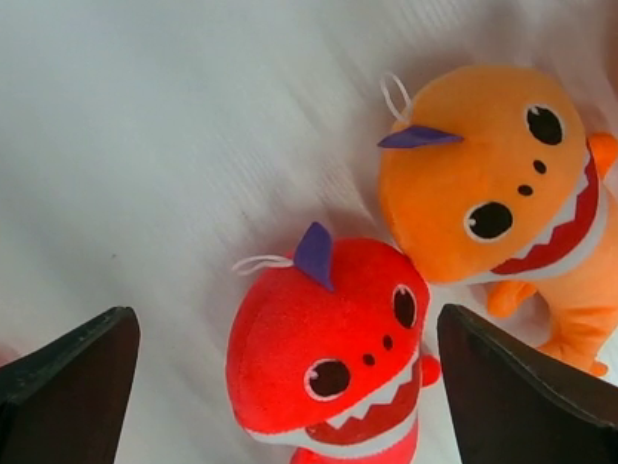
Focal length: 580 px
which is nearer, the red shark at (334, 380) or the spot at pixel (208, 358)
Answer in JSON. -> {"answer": "red shark at (334, 380)"}
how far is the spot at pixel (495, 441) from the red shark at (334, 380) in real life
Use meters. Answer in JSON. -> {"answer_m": 0.189}
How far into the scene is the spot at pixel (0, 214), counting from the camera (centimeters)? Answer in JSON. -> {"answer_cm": 34.4}
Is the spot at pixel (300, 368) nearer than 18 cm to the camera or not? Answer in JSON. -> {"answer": false}
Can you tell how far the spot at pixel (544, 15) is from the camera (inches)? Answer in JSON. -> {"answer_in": 14.3}
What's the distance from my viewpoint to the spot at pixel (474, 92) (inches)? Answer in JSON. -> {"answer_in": 11.5}
